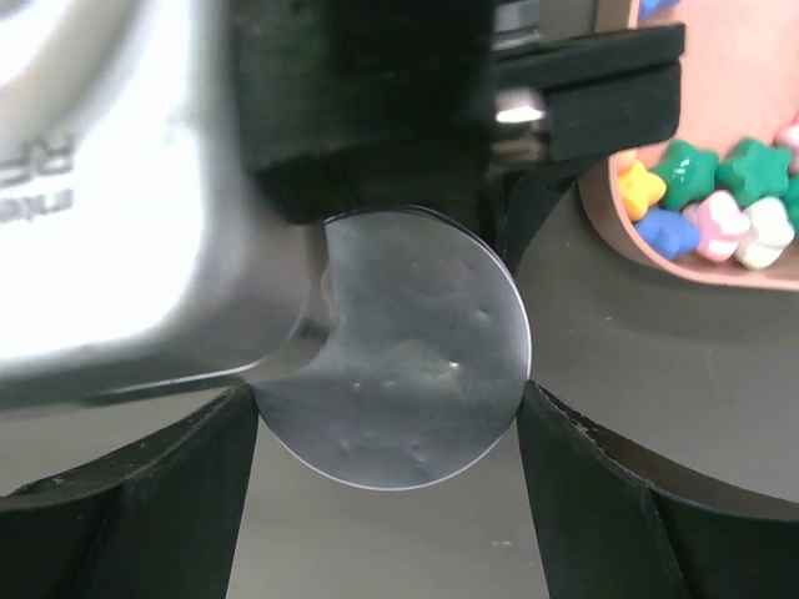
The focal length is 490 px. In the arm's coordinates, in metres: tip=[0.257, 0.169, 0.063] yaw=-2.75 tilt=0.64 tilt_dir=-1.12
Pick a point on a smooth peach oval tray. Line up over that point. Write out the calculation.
Smooth peach oval tray: at (739, 86)
Going straight down, the gripper lands at: (387, 370)
Offset right in the picture: about 0.121 m
Offset up in the picture: about 0.091 m
Picture right, in the arm's axes = (cos(yaw), sin(yaw)) = (cos(-2.75), sin(-2.75)) = (-0.924, -0.382)
Picture up, in the arm's axes = (-sin(yaw), cos(yaw)) = (0.382, -0.924)
Move = offset right * picture right + offset up * picture up = 0.121 * (-0.924, -0.382) + 0.091 * (0.382, -0.924) = (-0.077, -0.130) m
Goal = tip + move = (0.257, 0.169) + (-0.077, -0.130) = (0.180, 0.039) m
Distance to move = sqrt((-0.077)^2 + (-0.130)^2) = 0.151 m
Lined up before moving (within 0.02 m)? 0.151 >= 0.02, so no
